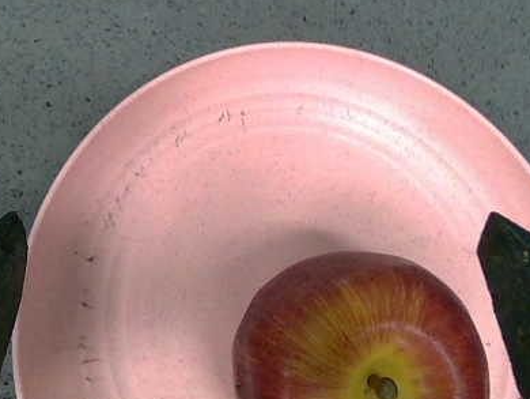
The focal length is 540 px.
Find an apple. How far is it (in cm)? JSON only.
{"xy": [358, 350], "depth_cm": 15.3}
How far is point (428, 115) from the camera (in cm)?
24.4
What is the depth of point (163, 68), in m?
0.266
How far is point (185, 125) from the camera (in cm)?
24.0
